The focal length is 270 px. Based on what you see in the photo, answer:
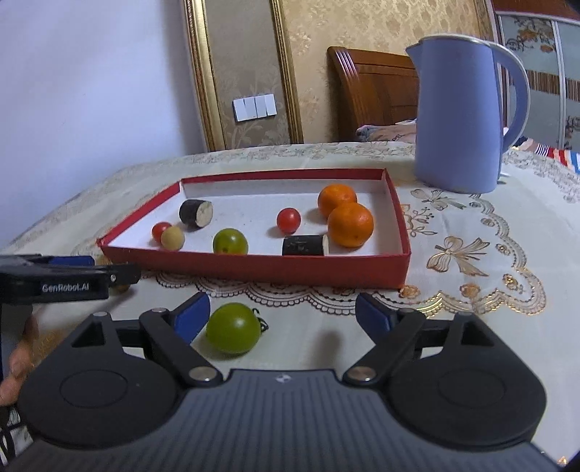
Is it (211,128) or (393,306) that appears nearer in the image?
(393,306)

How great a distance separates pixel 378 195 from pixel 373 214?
48 mm

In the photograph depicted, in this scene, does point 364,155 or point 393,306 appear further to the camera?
point 364,155

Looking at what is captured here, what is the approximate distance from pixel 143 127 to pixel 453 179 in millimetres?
1033

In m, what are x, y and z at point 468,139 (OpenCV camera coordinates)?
(0.257, -0.125, 0.293)

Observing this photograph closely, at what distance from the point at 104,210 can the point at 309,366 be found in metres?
0.509

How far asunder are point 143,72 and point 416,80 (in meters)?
1.424

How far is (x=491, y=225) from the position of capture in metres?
0.241

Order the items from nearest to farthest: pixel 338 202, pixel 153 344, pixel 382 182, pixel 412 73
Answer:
pixel 153 344 < pixel 338 202 < pixel 382 182 < pixel 412 73

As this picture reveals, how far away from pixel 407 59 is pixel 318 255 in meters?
1.595

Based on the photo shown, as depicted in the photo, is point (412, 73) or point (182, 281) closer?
point (182, 281)

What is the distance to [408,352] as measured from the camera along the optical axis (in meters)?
0.070

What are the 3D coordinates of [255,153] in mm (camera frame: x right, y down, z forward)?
(-67, -188, 644)

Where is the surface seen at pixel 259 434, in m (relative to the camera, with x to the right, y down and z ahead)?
(-0.004, 0.037, 0.039)

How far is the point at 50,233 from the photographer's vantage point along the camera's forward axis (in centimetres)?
41.6

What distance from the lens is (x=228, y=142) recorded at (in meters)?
1.009

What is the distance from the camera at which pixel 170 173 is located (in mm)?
606

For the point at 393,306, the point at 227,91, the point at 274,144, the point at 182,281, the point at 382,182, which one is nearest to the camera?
the point at 393,306

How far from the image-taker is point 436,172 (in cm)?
34.3

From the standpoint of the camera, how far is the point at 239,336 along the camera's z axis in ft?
0.504

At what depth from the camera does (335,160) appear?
0.504 m

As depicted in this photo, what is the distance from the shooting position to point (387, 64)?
1.162 meters

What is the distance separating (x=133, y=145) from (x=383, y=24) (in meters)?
1.451
